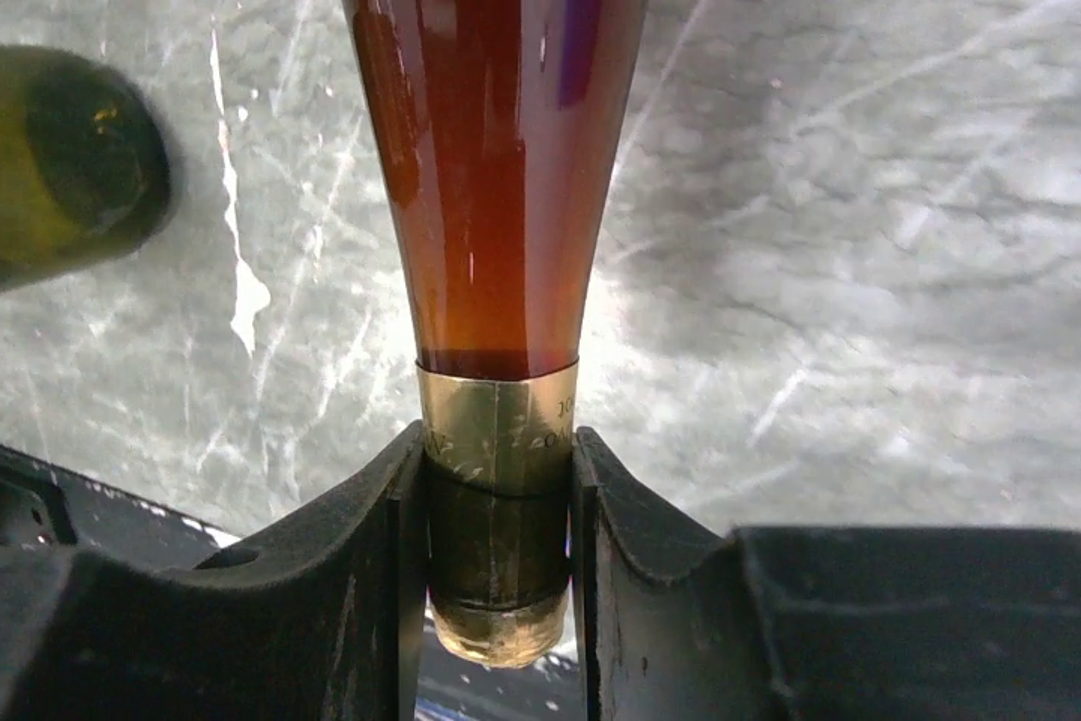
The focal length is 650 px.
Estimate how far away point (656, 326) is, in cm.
19.5
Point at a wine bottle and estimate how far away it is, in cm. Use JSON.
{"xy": [26, 168], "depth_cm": 18.7}
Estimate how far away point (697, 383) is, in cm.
19.7
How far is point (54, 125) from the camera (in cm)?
19.5
